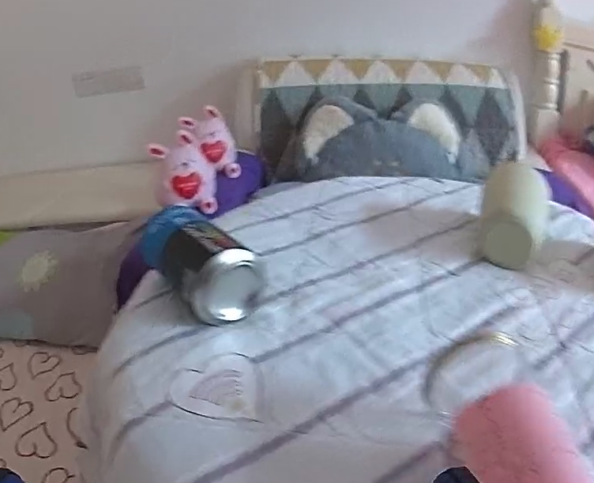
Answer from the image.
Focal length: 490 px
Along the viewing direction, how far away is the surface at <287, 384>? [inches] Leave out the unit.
12.4
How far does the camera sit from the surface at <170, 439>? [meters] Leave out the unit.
0.275
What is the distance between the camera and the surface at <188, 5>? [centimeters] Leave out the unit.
133.3
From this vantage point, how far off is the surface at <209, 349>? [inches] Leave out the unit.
13.7
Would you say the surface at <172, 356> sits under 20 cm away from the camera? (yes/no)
no
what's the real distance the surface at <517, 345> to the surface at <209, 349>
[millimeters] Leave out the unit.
238
